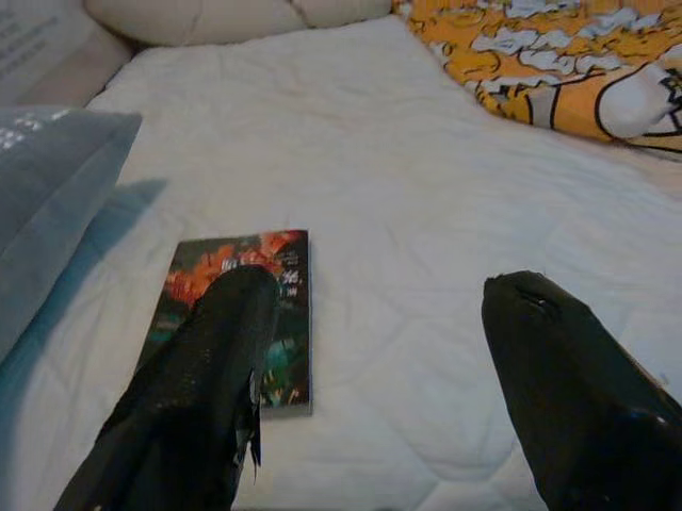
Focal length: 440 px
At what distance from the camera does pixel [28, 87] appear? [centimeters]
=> about 75.4 cm
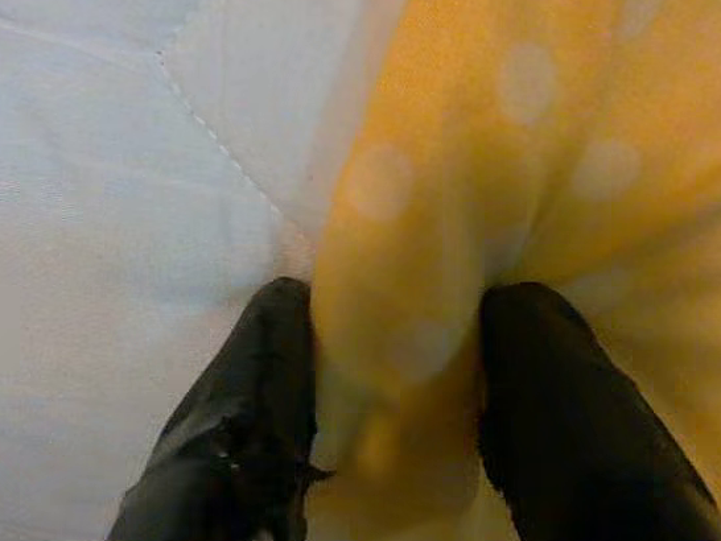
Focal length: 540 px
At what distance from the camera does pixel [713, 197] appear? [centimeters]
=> about 8.4 cm
